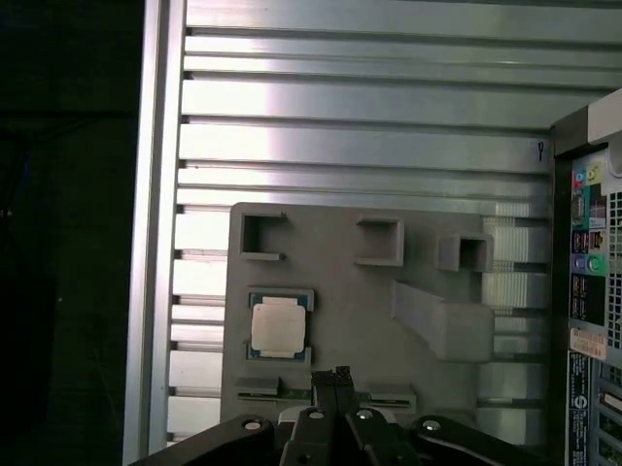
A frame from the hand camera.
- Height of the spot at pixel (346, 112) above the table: 0 mm
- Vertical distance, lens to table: 338 mm
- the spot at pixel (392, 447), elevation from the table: 244 mm
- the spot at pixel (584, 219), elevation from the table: 34 mm
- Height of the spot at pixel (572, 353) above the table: 19 mm
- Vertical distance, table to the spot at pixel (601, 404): 31 mm
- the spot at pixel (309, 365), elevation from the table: 19 mm
